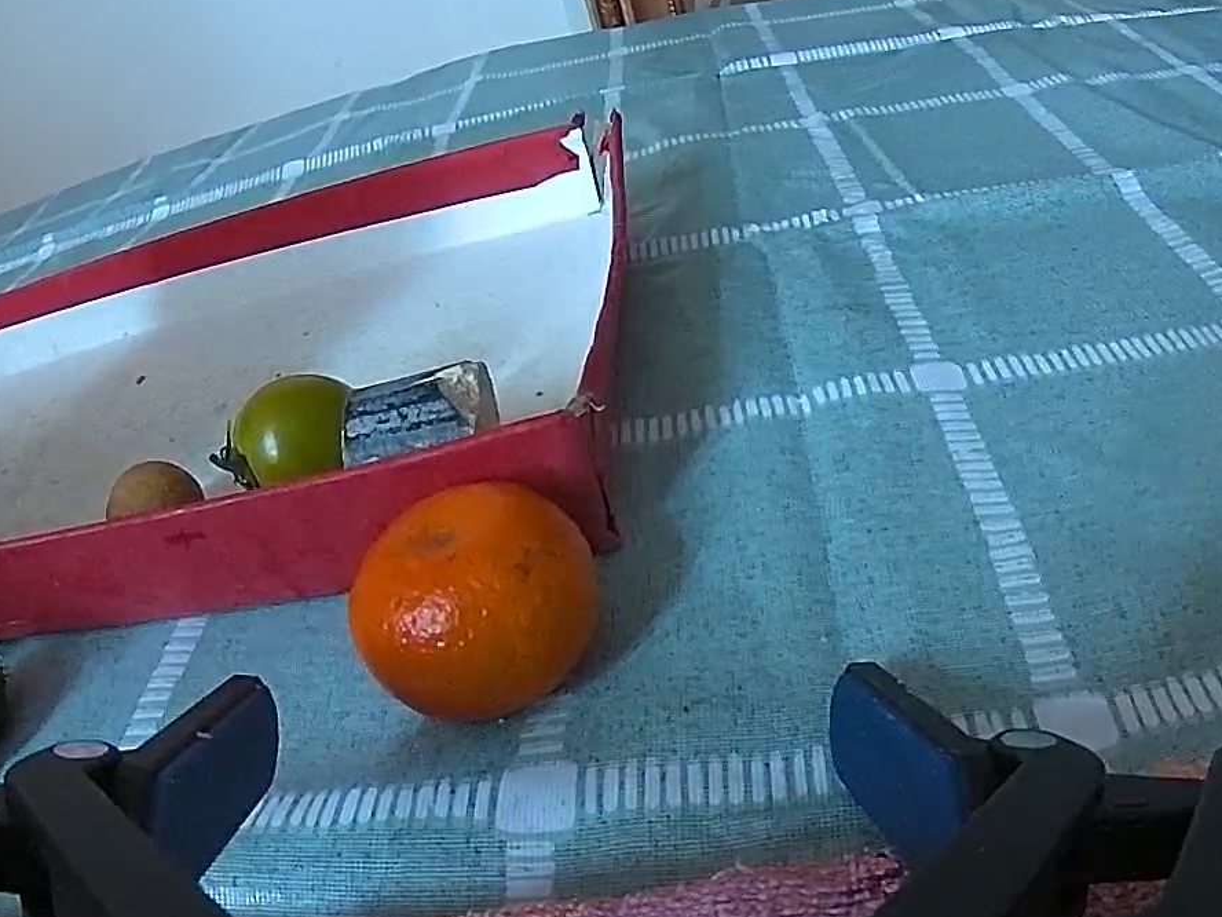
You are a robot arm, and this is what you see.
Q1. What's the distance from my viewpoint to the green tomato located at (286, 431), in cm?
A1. roughly 23.8 cm

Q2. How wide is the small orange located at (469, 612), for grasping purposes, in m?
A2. roughly 0.044 m

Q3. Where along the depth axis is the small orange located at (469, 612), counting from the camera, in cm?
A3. roughly 16.9 cm

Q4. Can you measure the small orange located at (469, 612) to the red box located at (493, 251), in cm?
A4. roughly 21.3 cm

